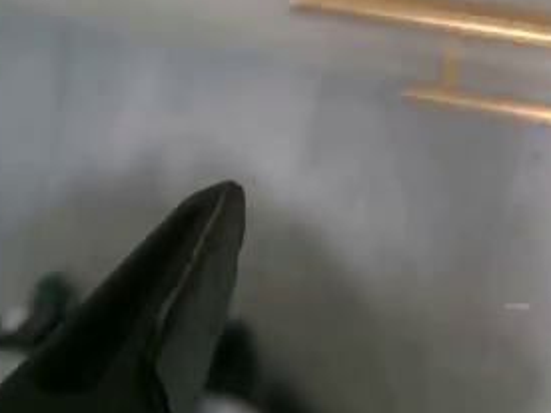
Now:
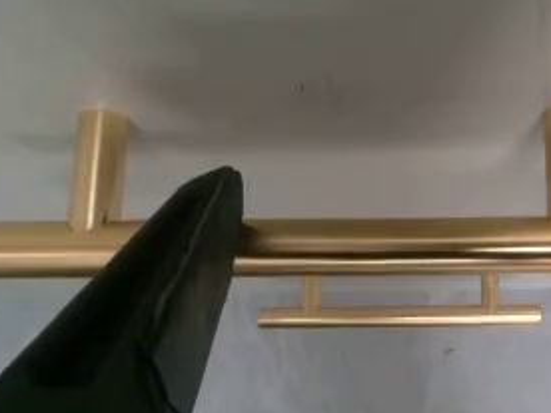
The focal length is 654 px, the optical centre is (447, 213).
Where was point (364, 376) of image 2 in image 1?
[464, 162]
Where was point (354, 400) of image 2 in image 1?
[452, 180]
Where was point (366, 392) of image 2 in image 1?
[463, 175]
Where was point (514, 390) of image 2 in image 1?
out of view
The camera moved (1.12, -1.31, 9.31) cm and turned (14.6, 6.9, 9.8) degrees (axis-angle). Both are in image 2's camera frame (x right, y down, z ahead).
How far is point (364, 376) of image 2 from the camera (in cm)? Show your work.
Match in image 1: (464, 162)
Lens distortion: small
Corrected for the turn = (464, 162) rotated by (-14.6, -6.9, -9.8) degrees = (390, 334)
Disparity in y = 334 − 376 = -42 px
Pixels from centre = 334 − 213 = 121 px
Depth = (focal length × move down − pixels from centre × move ahead) / disparity = (654 × (-1.31) − 121 × 9.31) / (-42) = (-856.74 − 1126.51) / (-42) = -1983.25 / (-42) = 47.2 cm
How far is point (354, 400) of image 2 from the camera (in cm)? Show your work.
Match in image 1: (452, 180)
Lens distortion: small
Corrected for the turn = (452, 180) rotated by (-14.6, -6.9, -9.8) degrees = (381, 355)
Disparity in y = 355 − 400 = -45 px
Pixels from centre = 355 − 213 = 142 px
Depth = (focal length × move down − pixels from centre × move ahead) / disparity = (654 × (-1.31) − 142 × 9.31) / (-45) = (-856.74 − 1322.02) / (-45) = -2178.76 / (-45) = 48.4 cm
